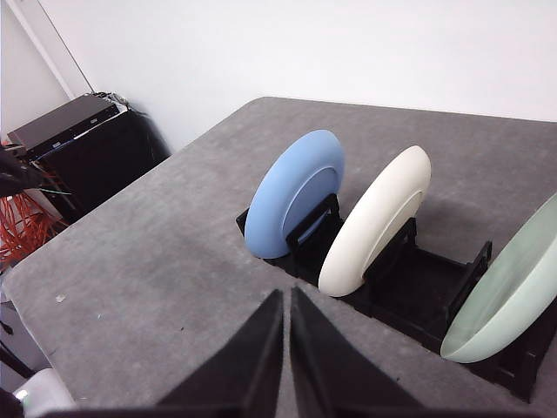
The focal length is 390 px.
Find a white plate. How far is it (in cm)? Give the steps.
Position in the image: (392, 200)
Opposite edges: (323, 291), (426, 155)
Apparent size = sqrt((426 - 323)^2 + (291 - 155)^2) = 171 px
Physical size ≈ 18.1 cm
Distance from the camera = focal length * physical size / apparent size = 390 * 18.1 / 171 = 41.3 cm
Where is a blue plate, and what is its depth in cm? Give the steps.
Position in the image: (308, 171)
Opposite edges: (248, 247), (337, 139)
Apparent size = sqrt((337 - 248)^2 + (247 - 139)^2) = 140 px
Physical size ≈ 18.5 cm
Distance from the camera = focal length * physical size / apparent size = 390 * 18.5 / 140 = 51.5 cm
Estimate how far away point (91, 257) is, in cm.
76.2
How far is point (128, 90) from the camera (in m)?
1.65
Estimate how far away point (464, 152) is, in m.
0.67
